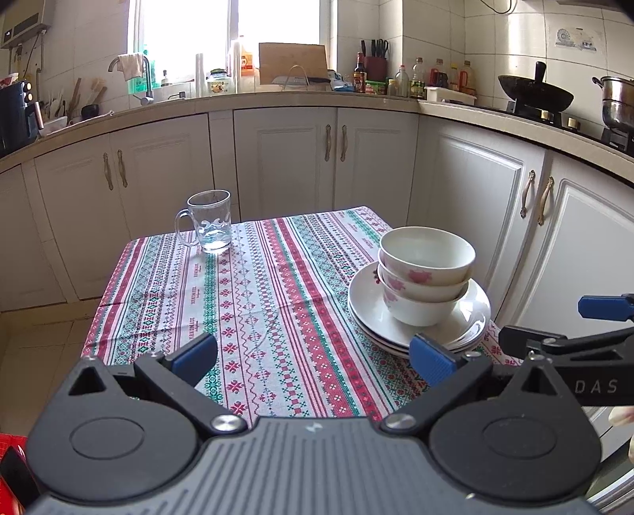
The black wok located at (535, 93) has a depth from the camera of 65 centimetres.
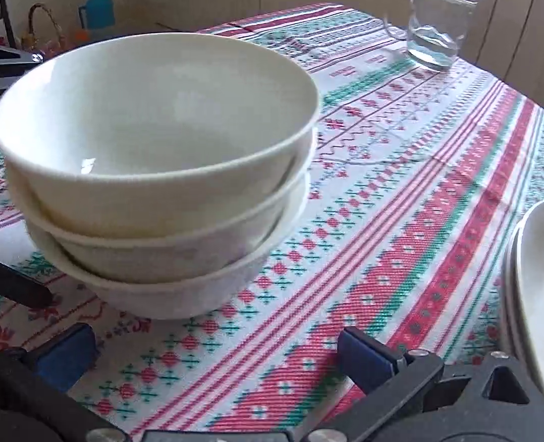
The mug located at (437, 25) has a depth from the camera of 35 centimetres.
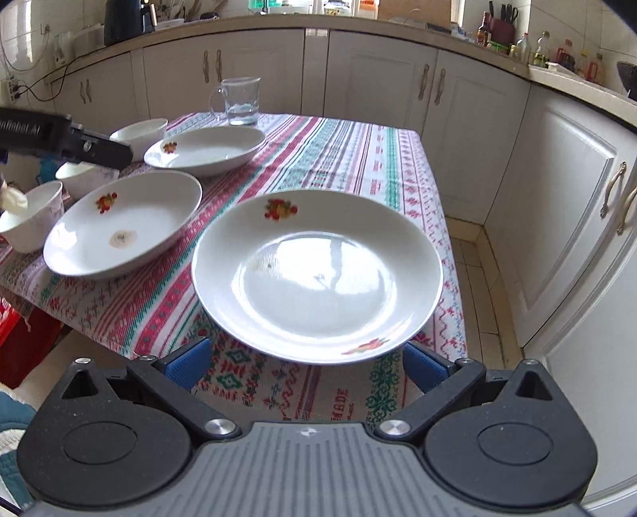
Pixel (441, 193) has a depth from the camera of 112 centimetres.
